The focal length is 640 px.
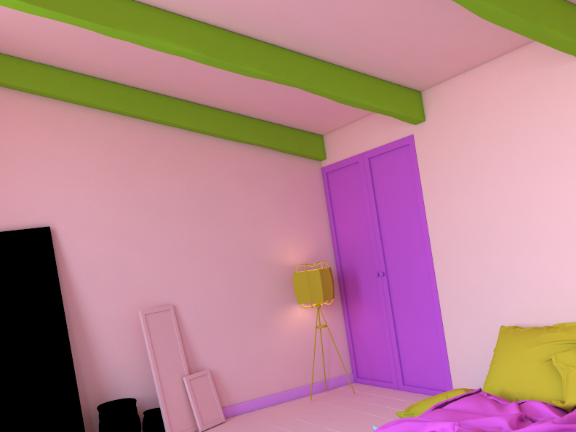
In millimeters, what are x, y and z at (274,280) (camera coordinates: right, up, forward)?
(-151, -723, 7216)

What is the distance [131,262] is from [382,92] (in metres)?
2.96

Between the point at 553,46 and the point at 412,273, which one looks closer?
the point at 553,46

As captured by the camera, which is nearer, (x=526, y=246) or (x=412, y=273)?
(x=526, y=246)

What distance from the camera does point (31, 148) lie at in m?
6.15

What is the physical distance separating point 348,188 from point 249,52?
2480 millimetres

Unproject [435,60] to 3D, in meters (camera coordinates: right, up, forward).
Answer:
(1.23, 1.30, 5.43)

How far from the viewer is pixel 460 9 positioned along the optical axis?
15.1ft

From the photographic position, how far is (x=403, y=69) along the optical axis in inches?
223

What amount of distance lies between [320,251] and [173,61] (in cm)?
284

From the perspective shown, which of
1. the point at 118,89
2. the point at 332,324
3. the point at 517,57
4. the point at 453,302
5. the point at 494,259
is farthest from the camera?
the point at 332,324

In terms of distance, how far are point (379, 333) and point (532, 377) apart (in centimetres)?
264

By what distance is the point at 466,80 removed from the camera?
562 cm

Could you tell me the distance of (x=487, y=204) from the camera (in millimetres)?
5531

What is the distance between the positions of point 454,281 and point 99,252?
3.43 meters

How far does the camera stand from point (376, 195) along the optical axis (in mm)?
6878

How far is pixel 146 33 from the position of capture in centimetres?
487

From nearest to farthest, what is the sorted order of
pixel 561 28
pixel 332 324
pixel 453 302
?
pixel 561 28
pixel 453 302
pixel 332 324

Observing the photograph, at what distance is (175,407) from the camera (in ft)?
20.5

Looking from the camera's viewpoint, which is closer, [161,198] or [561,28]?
[561,28]

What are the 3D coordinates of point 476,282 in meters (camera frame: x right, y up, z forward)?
(1.67, -0.59, 5.73)

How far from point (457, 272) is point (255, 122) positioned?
2.78m

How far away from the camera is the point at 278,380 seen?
7.08m
